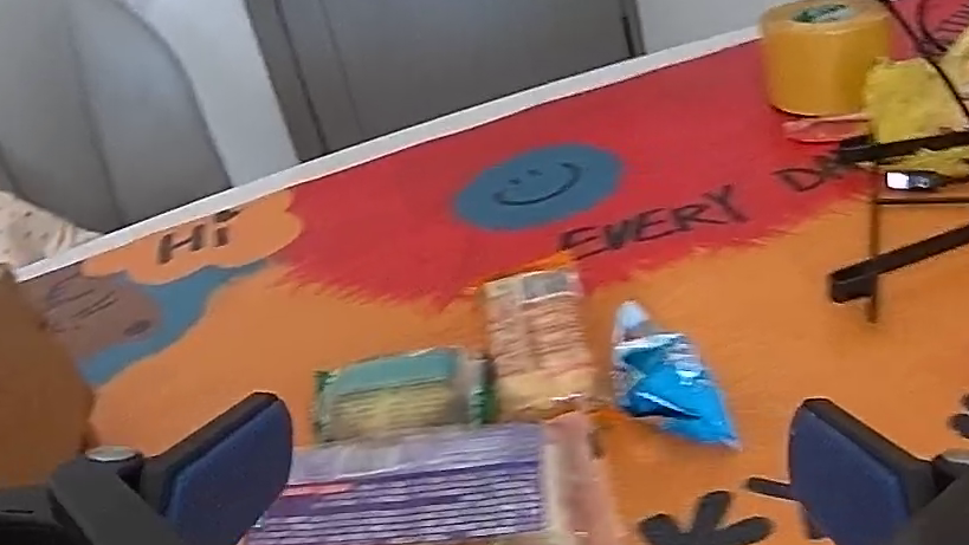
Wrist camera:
<question>After mirroring the image horizontally, which of the two has the larger x coordinate, the blue packet at x=659, y=376 or the yellow tape roll?</question>
<answer>the blue packet</answer>
<question>Starting at the yellow tape roll and applying the offset to the blue packet at x=659, y=376 twice, on which side of the blue packet at x=659, y=376 do you land, right or left?</question>
<answer>left</answer>
<question>If y increases upward from the bottom of the image, is the y of the blue packet at x=659, y=376 minus the y of the yellow tape roll positive or negative?</question>
<answer>negative</answer>
<question>Zoomed in at the bottom of this image and scrolling up, which of the blue packet at x=659, y=376 or the yellow tape roll comes into view first?</question>
<answer>the blue packet</answer>
<question>If a fog effect that thickens with distance were added to this image, which of the blue packet at x=659, y=376 or the yellow tape roll would look more washed out?</question>
<answer>the yellow tape roll</answer>
